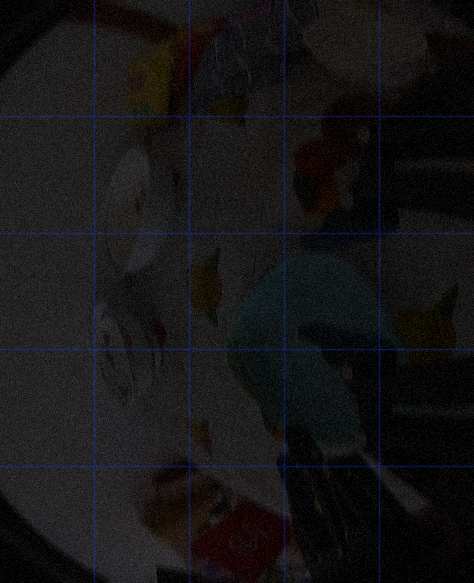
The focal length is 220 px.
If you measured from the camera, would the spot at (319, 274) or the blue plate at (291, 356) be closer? The spot at (319, 274) is in front.
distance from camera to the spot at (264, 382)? Estimated at 19 cm.
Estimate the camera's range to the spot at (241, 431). The camera is 25 cm from the spot at (241, 431).
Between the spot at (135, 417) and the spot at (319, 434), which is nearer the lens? That's the spot at (319, 434).
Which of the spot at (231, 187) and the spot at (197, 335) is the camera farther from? The farther one is the spot at (197, 335).
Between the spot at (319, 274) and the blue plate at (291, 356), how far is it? Best guess: 8 cm.
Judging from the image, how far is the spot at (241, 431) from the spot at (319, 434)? It's about 14 cm.
